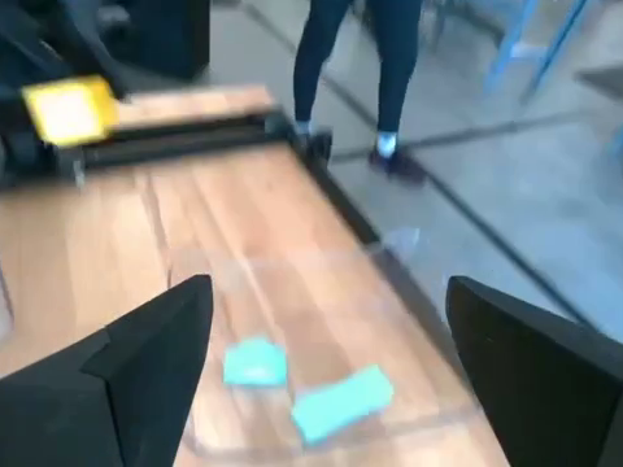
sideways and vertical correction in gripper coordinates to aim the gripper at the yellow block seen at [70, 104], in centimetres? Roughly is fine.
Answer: Move the gripper 13 cm to the left and 4 cm up.
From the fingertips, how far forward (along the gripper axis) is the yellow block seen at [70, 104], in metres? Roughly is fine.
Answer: Approximately 0.15 m.
